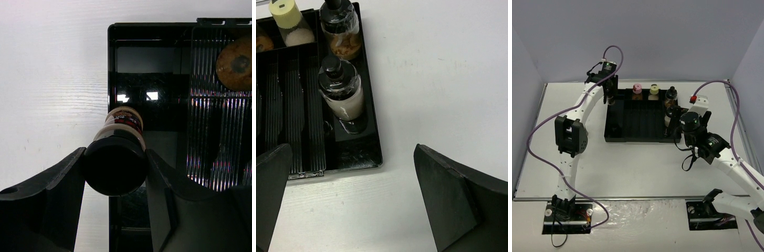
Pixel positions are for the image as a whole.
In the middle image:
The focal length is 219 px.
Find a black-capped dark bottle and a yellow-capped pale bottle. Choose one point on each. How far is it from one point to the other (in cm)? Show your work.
Black-capped dark bottle: at (338, 22), depth ≈ 34.5 cm
Yellow-capped pale bottle: at (288, 19), depth ≈ 37.4 cm
Offset across the image ≈ 8.9 cm
Depth offset = 37.4 - 34.5 = 2.9 cm
Distance = √(offset across the image² + depth offset²) = √(8.9² + 2.9²) = 9.4 cm
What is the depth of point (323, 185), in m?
0.37
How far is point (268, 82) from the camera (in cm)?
44.1
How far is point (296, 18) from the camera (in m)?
0.38
